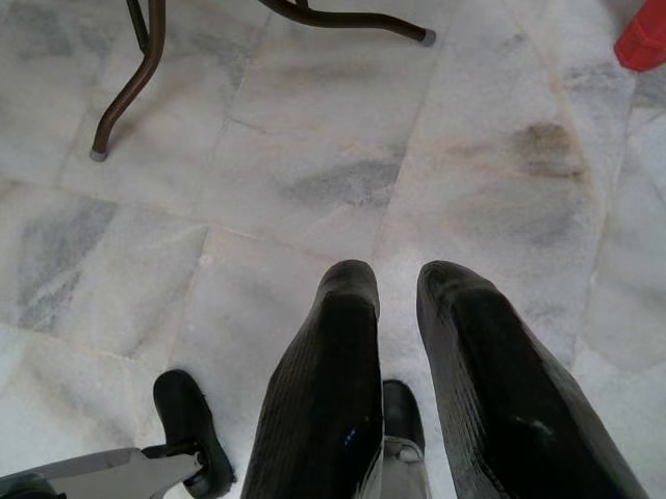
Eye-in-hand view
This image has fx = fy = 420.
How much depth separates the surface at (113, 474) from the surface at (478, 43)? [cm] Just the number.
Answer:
30.0
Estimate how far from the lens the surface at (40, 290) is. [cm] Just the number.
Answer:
73.7
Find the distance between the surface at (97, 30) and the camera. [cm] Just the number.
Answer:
87.1
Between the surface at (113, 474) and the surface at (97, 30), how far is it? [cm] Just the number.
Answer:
85.6
